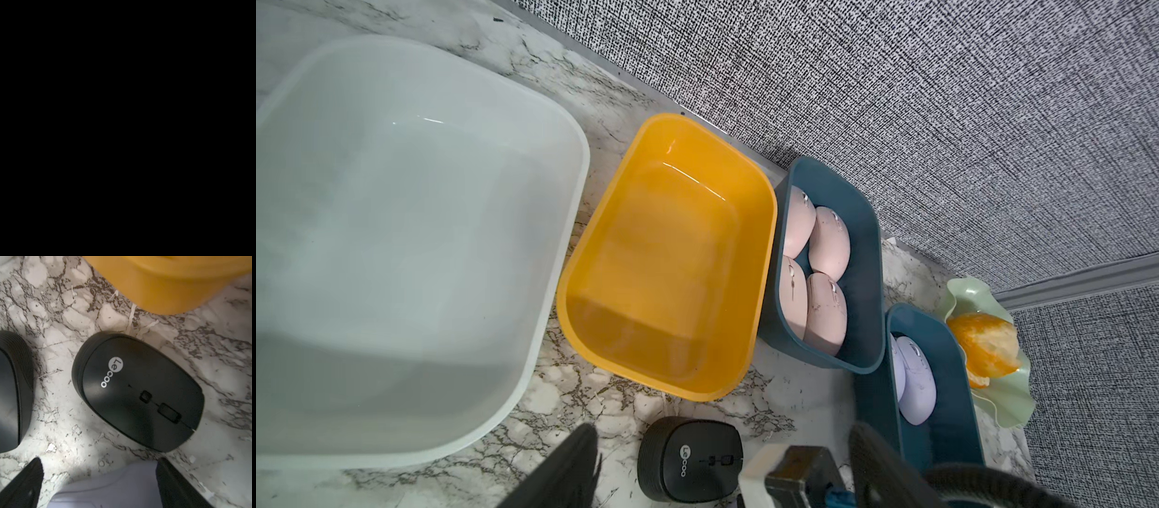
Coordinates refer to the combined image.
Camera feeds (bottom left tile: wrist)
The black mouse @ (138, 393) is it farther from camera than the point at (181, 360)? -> No
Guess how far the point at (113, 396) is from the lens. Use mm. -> 97
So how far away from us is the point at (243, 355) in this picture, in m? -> 0.126
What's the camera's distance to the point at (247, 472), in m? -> 0.123
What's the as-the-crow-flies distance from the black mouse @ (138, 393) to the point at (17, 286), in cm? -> 14.5
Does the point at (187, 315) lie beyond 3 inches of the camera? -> Yes
